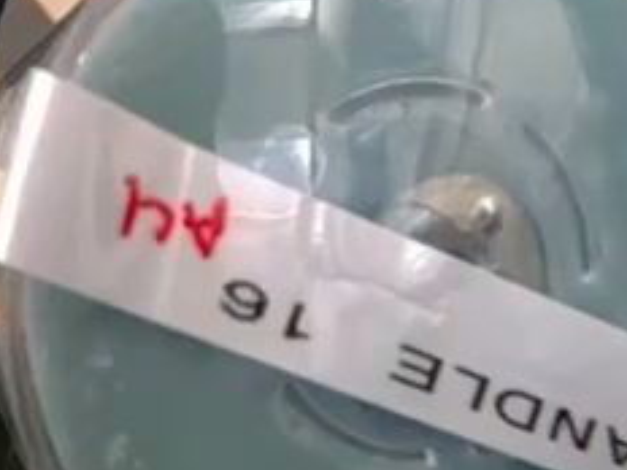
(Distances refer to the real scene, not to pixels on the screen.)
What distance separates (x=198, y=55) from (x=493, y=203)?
0.074 feet

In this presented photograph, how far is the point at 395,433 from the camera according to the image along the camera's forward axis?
65 mm

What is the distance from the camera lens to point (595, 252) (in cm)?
6.6

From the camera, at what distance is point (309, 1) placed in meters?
0.061

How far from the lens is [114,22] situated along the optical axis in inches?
2.27

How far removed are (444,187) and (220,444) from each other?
24 mm

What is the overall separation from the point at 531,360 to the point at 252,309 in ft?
0.062

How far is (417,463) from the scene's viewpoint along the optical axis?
0.214ft

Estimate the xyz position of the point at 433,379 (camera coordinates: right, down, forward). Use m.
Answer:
(0.008, 0.010, 0.063)

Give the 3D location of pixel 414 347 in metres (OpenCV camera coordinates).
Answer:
(0.006, 0.008, 0.062)

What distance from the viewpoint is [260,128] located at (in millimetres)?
60

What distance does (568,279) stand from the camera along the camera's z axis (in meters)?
0.066

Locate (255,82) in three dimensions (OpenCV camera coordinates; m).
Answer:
(-0.004, -0.010, 0.060)

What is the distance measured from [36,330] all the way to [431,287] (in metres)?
0.027

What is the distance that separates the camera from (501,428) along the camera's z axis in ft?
0.209

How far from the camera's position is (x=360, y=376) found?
0.062 meters

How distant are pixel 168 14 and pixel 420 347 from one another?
0.093 feet

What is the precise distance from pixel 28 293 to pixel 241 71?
0.069 feet
